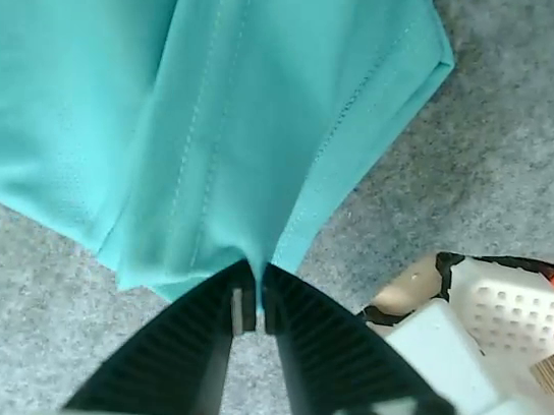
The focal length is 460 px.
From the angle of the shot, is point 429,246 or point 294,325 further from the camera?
point 429,246

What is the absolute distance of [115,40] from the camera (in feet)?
0.41

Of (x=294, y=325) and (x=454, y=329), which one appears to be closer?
(x=294, y=325)

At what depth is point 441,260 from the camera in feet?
0.70

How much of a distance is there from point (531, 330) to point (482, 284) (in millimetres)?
50

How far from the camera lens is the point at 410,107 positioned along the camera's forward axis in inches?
6.22

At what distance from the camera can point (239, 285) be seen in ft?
0.40

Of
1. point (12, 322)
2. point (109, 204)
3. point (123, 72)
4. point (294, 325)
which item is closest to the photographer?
point (294, 325)

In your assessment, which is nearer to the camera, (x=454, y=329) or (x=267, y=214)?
(x=267, y=214)

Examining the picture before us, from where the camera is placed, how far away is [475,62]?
0.16 m

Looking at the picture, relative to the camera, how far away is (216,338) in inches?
4.02

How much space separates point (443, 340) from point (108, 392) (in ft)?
0.51

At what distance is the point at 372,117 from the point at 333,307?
0.08m

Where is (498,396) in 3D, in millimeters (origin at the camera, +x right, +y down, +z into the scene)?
(86, 73, 179)

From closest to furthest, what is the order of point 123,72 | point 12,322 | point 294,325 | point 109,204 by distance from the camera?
point 294,325 < point 123,72 < point 109,204 < point 12,322

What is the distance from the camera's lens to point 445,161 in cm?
17.8

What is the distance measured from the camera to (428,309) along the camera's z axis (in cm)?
20.6

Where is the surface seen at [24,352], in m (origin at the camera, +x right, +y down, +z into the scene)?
(-0.106, 0.061, 0.196)

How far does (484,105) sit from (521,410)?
11.6cm

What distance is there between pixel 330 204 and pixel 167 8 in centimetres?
9.2

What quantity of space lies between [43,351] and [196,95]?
0.14 meters

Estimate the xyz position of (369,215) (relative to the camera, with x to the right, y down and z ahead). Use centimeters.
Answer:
(3.8, 0.3, 18.7)

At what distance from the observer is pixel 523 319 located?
0.723ft
